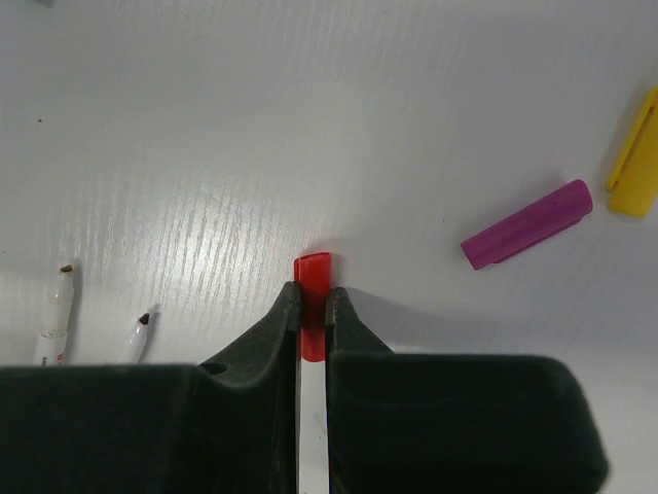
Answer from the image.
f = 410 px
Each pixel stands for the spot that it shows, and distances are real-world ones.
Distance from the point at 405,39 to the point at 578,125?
6 cm.

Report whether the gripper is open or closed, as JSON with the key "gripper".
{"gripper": "closed"}

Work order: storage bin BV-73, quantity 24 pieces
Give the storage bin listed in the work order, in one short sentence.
The storage bin is BV-73.

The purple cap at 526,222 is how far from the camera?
13 cm.

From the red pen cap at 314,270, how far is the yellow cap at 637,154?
11 cm.

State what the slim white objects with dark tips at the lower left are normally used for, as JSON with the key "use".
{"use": "drawing or writing"}

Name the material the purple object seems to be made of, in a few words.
Hard plastic

